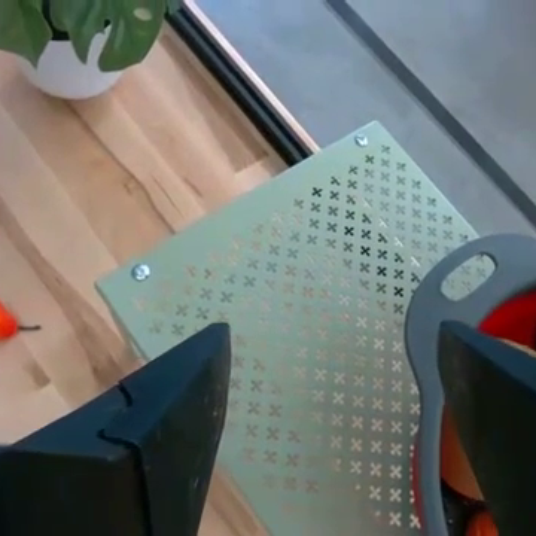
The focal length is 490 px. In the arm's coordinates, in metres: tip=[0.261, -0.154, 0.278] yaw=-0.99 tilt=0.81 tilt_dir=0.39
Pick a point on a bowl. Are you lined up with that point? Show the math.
Bowl: at (451, 298)
Where the gripper would land if lowered vertically: (261, 424)
Gap right in the image ≈ 0.072 m
Gap up in the image ≈ 0.046 m
Image right, in the arm's axes = (cos(yaw), sin(yaw)) = (cos(-0.99), sin(-0.99)) = (0.549, -0.836)
Image up, in the arm's axes = (-sin(yaw), cos(yaw)) = (0.836, 0.549)
Move = gap right × image right + gap up × image up = 0.072 × (0.549, -0.836) + 0.046 × (0.836, 0.549) = (0.078, -0.035) m
Target = tip + move = (0.261, -0.154) + (0.078, -0.035) = (0.339, -0.189) m
Length of the move = √(0.078² + (-0.035)²) = 0.085 m
Lined up (within 0.02 m)? 0.085 ≥ 0.02, so no
